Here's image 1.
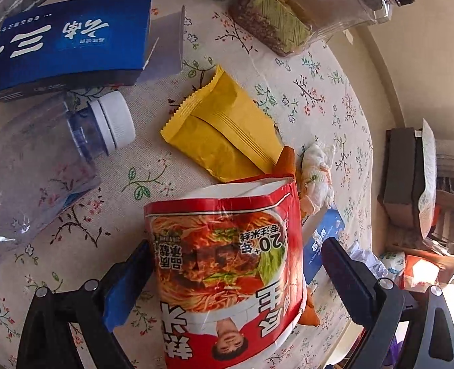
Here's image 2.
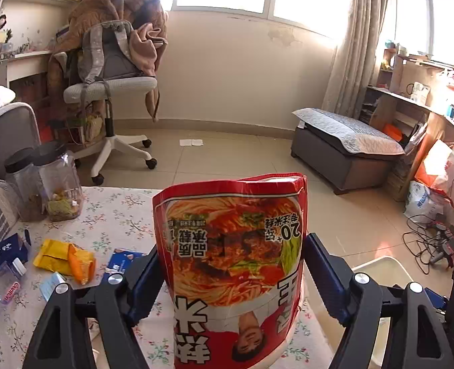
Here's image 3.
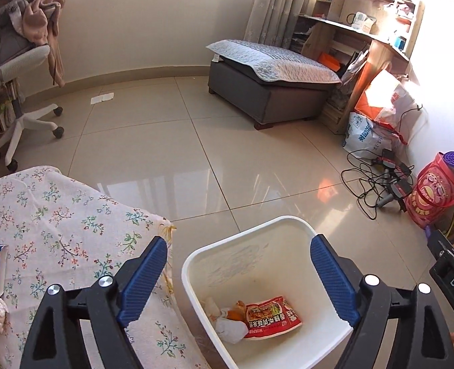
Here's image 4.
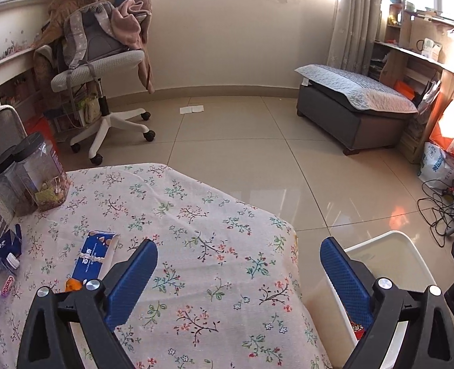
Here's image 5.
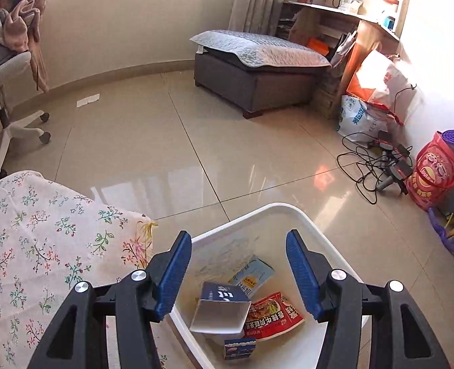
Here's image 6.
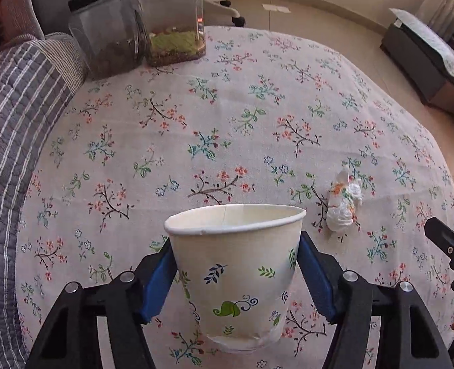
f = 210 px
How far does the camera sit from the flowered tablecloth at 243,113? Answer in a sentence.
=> That's 22 cm.
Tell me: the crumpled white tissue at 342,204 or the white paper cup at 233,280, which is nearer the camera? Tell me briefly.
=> The white paper cup, I think.
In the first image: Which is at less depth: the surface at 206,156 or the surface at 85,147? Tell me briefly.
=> Should be the surface at 85,147.
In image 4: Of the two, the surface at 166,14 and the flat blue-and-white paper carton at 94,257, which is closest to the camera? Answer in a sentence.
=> The flat blue-and-white paper carton at 94,257 is closer.
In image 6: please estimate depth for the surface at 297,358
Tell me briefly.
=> Roughly 13 cm from the viewpoint.
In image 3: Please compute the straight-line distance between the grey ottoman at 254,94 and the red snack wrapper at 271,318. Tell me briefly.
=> approx 94 cm
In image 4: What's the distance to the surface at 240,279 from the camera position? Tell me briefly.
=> 25 cm from the camera.
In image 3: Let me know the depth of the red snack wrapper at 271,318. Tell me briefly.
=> Estimated at 36 cm.
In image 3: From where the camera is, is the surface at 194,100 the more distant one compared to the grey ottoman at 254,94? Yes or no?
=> yes
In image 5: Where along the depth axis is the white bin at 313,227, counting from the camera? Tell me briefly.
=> Around 27 cm.
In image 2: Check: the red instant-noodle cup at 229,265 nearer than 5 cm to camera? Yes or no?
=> no
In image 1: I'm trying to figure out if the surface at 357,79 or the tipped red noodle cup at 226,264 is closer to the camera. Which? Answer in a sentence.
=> The tipped red noodle cup at 226,264 is closest.
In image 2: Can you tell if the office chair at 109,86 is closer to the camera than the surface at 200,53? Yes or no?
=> yes
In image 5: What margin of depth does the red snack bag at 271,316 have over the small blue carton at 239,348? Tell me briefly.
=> Approximately 5 cm.
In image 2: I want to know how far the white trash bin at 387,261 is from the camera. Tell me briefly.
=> Around 35 cm.
